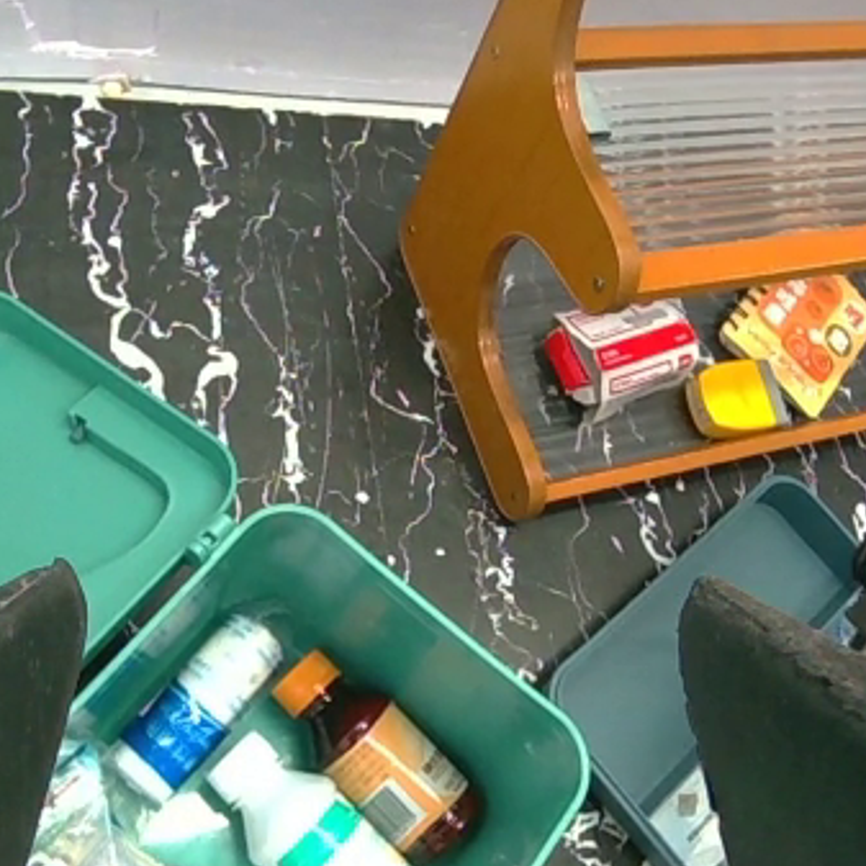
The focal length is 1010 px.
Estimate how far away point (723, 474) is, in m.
0.585
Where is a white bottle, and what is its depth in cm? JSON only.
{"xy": [312, 841], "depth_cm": 39.9}
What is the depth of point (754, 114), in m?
0.484
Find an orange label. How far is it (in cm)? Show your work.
Pixel: (391, 772)
Edge pixels: (361, 743), (437, 819)
Apparent size = sqrt((437 - 361)^2 + (819 - 743)^2) = 107 px
Physical size: about 4.4 cm
Depth = focal length * physical size / apparent size = 1010 * 4.4 / 107 = 41.5 cm
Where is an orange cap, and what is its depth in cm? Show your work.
Pixel: (312, 674)
Edge pixels: (282, 706), (327, 660)
Apparent size = sqrt((327 - 282)^2 + (706 - 660)^2) = 64 px
Physical size: about 2.7 cm
Depth = focal length * physical size / apparent size = 1010 * 2.7 / 64 = 42.6 cm
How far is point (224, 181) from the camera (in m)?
0.577
